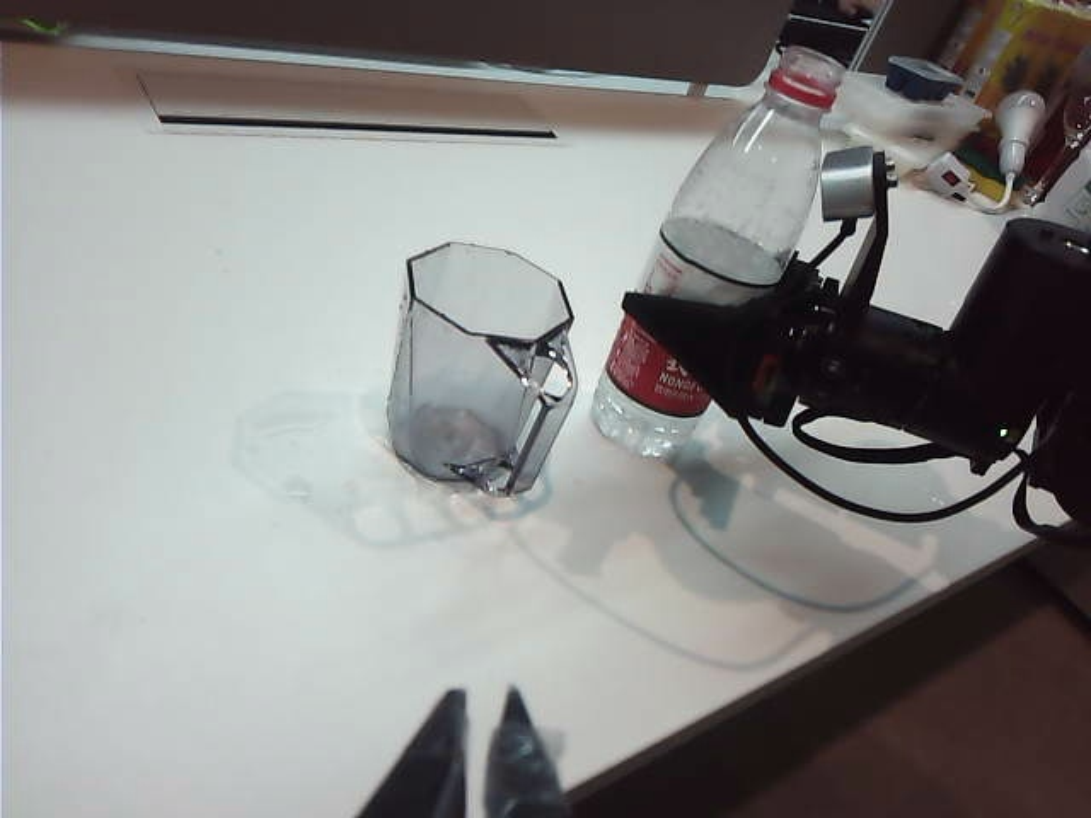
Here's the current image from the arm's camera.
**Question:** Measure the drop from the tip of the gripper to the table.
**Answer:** The tool tip's height over the table is 0.206 metres.

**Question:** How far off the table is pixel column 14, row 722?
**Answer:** Relative to the table, the height of pixel column 14, row 722 is 0.000 metres.

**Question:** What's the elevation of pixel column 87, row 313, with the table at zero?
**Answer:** Relative to the table, the height of pixel column 87, row 313 is 0.000 metres.

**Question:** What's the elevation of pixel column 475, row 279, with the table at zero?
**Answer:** Relative to the table, the height of pixel column 475, row 279 is 0.089 metres.

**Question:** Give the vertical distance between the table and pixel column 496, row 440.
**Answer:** Measured up from the table, pixel column 496, row 440 is at 0.040 metres.

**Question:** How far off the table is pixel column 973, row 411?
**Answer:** Measured up from the table, pixel column 973, row 411 is at 0.131 metres.

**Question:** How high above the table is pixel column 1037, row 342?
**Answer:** Relative to the table, the height of pixel column 1037, row 342 is 0.170 metres.

